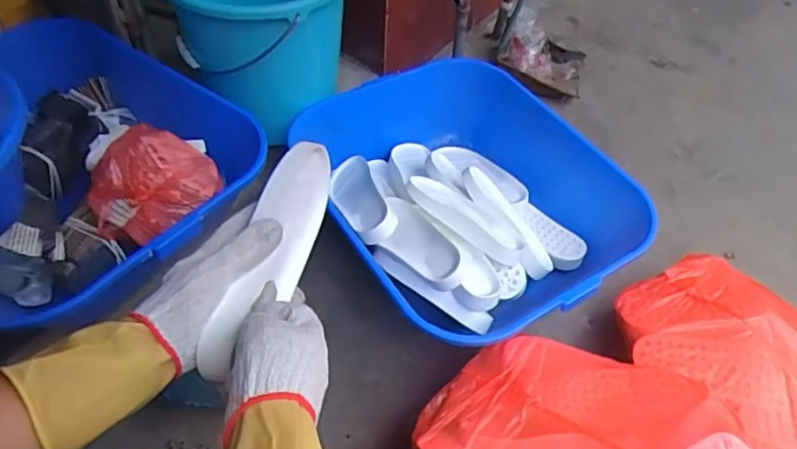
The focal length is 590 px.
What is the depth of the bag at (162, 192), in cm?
92.7
